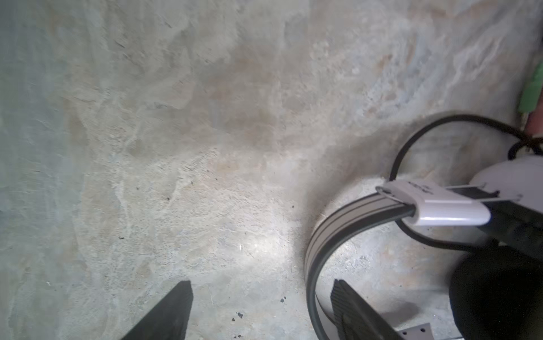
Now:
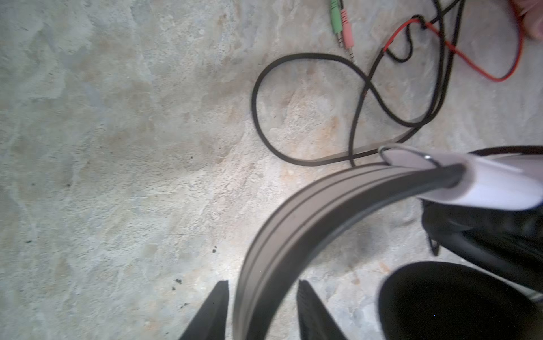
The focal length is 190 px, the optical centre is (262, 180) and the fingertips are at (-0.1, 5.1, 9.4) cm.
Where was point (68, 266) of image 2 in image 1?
[149, 270]
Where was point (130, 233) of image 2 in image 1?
[210, 259]
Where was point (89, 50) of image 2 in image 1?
[226, 64]
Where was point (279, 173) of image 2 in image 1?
[378, 249]
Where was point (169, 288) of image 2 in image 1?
[230, 317]
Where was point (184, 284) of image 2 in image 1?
[244, 319]
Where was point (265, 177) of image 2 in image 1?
[361, 248]
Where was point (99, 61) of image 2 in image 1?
[233, 80]
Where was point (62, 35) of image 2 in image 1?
[203, 40]
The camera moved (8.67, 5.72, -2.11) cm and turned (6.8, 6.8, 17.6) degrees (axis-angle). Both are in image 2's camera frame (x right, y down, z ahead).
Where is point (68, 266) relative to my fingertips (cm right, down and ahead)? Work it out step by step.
Match in image 1: (149, 270)
Lens distortion: small
Corrected for the turn = (149, 270) rotated by (-6.8, -6.8, -17.6) degrees = (148, 347)
Shift in y = 347 - 266 = 81 px
Pixels from centre = 347 - 180 = 167 px
Depth = (focal length * move down - pixels from centre * move ahead) / shift = (190 * 5.72 - 167 * (-2.11)) / 81 = (1086.8 - (-352.37)) / 81 = 1439.17 / 81 = 17.8 cm
Right of the camera: about -18.2 cm
Down from the camera: about 7.5 cm
From the fingertips = (right, down, depth) - fingertips = (-18.2, 7.5, 17.8) - (-0.1, 5.1, 9.4) = (-18.1, 2.4, 8.4) cm
If I closed now, would that point be between the fingertips? no
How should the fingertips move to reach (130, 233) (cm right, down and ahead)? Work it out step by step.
Match in image 1: (210, 259)
Lens distortion: small
Corrected for the turn = (210, 259) rotated by (-6.8, -6.8, -17.6) degrees = (214, 307)
Shift in x = 214 - 130 = 84 px
Pixels from centre = 214 - 262 = -48 px
Depth = (focal length * move right - pixels from centre * move ahead) / shift = (190 * 8.67 - (-48) * (-2.11)) / 84 = (1647.3 - 101.28) / 84 = 1546.02 / 84 = 18.4 cm
Right of the camera: about -12.7 cm
Down from the camera: about 4.8 cm
From the fingertips = (right, down, depth) - fingertips = (-12.7, 4.8, 18.4) - (-0.1, 5.1, 9.4) = (-12.6, -0.3, 9.0) cm
If I closed now, would that point be between the fingertips? no
